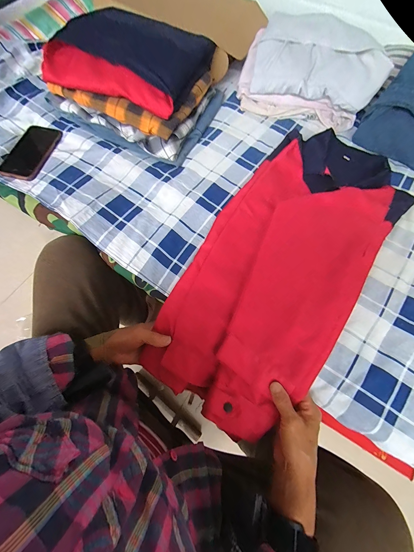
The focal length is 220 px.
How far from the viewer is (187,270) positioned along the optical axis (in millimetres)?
429

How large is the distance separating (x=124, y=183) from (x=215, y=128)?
0.28 m

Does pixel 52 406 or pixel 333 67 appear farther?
pixel 333 67

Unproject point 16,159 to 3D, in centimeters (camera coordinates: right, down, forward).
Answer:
(-45.7, -27.7, 52.7)

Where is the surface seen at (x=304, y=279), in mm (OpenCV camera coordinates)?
(171, 7, 401)

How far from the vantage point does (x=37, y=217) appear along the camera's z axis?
0.47m

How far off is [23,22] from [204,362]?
3.578ft

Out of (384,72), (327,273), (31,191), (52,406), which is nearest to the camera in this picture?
(52,406)

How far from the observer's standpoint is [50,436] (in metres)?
0.22

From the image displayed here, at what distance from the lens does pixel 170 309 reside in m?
0.40

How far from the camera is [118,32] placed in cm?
51.5

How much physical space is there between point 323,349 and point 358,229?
0.23 m

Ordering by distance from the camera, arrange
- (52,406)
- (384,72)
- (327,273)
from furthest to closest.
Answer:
(384,72), (327,273), (52,406)

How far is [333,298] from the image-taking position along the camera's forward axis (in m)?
0.39

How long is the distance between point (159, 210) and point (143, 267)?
0.13 metres

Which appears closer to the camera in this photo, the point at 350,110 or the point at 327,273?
the point at 327,273

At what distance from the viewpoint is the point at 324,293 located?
0.39m

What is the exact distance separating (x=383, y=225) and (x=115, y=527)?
0.61 metres

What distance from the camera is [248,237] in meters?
0.44

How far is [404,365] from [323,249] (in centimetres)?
23.5

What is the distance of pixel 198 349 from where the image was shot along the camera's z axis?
1.237 feet

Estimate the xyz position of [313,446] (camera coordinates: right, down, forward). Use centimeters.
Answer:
(14.7, 23.7, 30.4)
